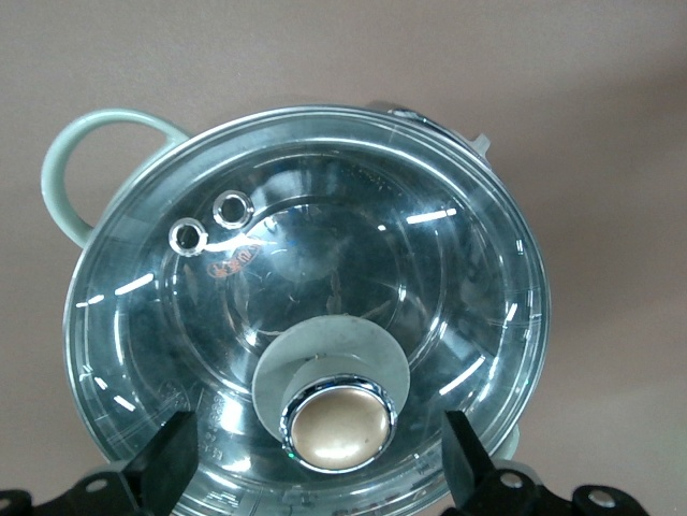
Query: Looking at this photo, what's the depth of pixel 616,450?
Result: About 45.5 centimeters
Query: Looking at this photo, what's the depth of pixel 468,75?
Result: About 31.5 centimeters
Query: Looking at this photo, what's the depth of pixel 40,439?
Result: About 34.2 centimeters
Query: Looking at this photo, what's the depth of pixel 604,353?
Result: About 41.3 centimeters
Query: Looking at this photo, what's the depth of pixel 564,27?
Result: About 31.7 centimeters
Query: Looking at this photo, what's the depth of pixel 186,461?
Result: About 14.0 centimeters
